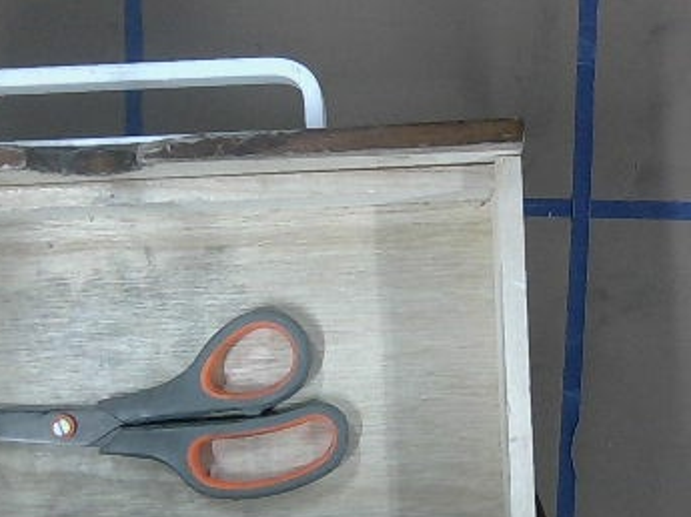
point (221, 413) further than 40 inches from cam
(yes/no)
no
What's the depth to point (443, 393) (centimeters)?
39.6 centimeters
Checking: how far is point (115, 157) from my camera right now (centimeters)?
35.7 centimeters
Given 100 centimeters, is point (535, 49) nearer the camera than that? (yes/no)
yes
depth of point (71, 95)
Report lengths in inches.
20.8 inches
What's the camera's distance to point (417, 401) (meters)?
0.398 meters
